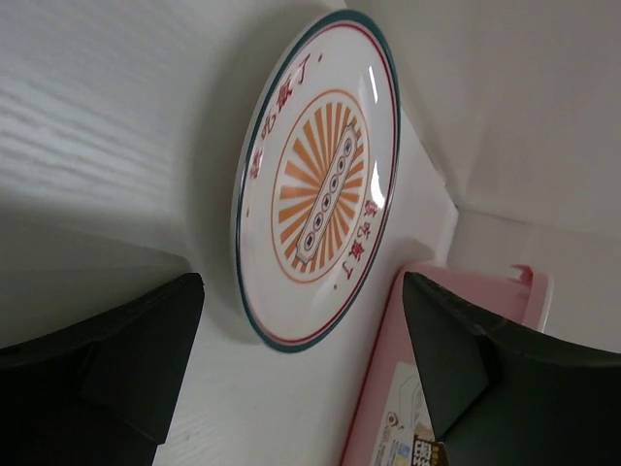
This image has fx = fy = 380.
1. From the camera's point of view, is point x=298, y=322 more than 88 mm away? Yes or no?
Yes
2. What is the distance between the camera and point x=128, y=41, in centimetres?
10.2 cm
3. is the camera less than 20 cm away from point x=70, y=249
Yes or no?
Yes
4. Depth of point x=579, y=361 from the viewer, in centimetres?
6.0 cm
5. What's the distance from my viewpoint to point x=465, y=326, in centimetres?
8.9 cm
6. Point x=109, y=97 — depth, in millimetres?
102 mm
